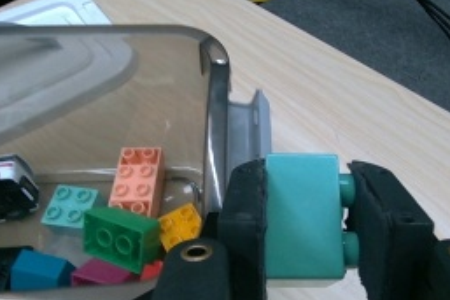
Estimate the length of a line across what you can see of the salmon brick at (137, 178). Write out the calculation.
True size ≈ 3.5 cm
Edge pixels: (117, 173), (163, 184)
Size in pixels = √((163 - 117)² + (184 - 173)²) = 47 px
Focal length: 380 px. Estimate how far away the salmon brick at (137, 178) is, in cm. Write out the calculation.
Distance from the camera = focal length · true size / size in pixels = 380 · 3.5 / 47 = 28.3 cm
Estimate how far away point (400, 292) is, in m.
0.08
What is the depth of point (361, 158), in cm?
33.6
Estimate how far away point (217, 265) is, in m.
0.07
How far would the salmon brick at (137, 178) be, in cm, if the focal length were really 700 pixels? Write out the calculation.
Distance from the camera = focal length · true size / size in pixels = 700 · 3.5 / 47 = 52.1 cm
